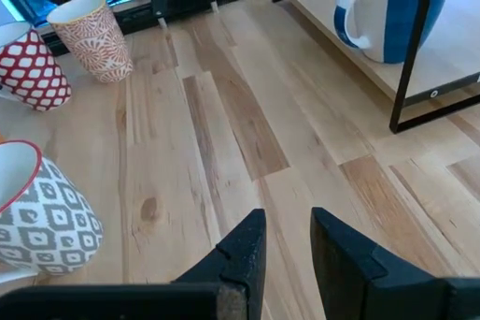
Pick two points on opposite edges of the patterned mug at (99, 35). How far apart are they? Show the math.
True size ≈ 7.6 cm
Opposite edges: (74, 54), (116, 23)
Size in the image = √((116 − 74)² + (54 − 23)²) = 52 px
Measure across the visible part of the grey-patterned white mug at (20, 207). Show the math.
True size ≈ 11.4 cm
Opposite edges: (9, 141), (32, 275)
Size in the image = √((32 − 9)² + (275 − 141)²) = 136 px
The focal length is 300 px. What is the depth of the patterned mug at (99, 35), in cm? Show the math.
Distance = focal length × true size / size in the image = 300 × 7.6 / 52 = 43.8 cm
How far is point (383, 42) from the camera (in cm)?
30.2
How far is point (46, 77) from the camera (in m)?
0.43
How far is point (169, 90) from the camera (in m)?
0.45
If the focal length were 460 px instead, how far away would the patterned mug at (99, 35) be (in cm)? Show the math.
Distance = focal length × true size / size in the image = 460 × 7.6 / 52 = 67.2 cm
